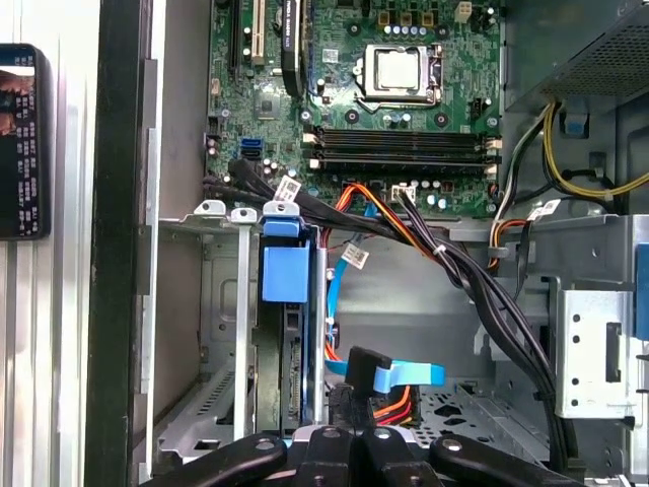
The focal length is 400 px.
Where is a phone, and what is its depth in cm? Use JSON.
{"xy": [25, 210], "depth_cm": 33.5}
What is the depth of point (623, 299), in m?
0.188
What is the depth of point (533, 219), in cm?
27.2
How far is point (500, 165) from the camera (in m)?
0.339
